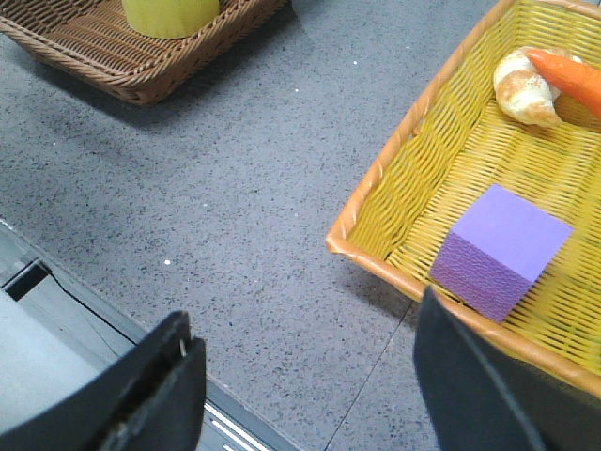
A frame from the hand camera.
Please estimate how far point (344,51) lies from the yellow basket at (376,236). Approx. 0.293 meters.
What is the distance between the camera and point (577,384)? Approx. 0.258 meters.
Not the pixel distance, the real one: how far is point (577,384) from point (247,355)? Approx. 0.202 meters.
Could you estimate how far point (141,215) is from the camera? Approx. 0.397 meters.
